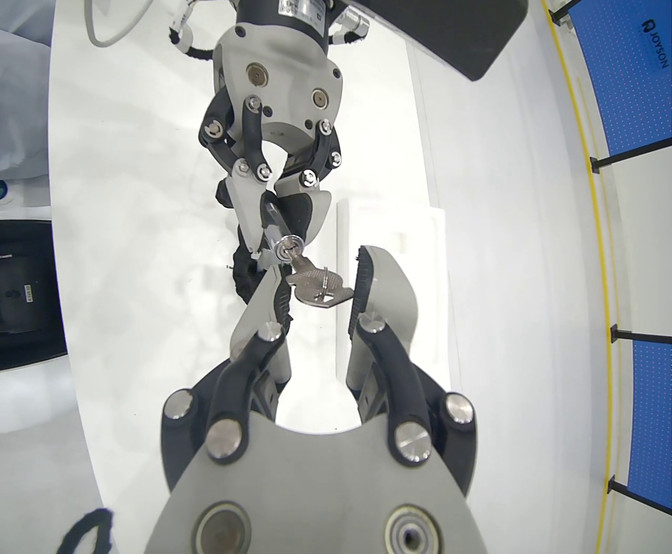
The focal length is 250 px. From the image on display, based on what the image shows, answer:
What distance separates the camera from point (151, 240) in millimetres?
336

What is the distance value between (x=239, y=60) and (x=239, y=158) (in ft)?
0.165

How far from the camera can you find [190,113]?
0.360 m

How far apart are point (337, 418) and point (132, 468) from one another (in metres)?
0.299

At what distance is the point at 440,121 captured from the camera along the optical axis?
4.514ft

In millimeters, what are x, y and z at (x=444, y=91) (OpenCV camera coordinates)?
(706, -1007, 1402)

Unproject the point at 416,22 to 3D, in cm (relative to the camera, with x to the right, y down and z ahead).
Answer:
(3.2, -8.4, 8.2)

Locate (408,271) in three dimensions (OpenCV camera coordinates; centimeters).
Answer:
(15.1, 1.3, 45.0)

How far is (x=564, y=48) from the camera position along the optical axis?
190.5cm

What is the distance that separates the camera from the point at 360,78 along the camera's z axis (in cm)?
46.2

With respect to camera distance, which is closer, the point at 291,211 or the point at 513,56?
the point at 291,211

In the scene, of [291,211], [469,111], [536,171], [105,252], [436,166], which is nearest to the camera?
[291,211]

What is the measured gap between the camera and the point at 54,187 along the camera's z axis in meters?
0.298

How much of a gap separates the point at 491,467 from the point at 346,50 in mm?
2066

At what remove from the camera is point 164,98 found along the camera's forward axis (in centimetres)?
34.8

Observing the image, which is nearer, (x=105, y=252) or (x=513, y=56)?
(x=105, y=252)

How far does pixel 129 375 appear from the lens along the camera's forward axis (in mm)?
320

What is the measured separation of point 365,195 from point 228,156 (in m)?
0.343

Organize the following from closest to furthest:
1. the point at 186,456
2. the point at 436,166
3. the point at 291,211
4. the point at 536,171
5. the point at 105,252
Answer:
the point at 186,456 → the point at 291,211 → the point at 105,252 → the point at 436,166 → the point at 536,171

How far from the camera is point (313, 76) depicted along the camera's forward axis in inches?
5.89

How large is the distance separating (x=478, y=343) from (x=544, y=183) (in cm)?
127.5

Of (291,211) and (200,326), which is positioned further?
(200,326)

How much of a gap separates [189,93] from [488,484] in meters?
2.178
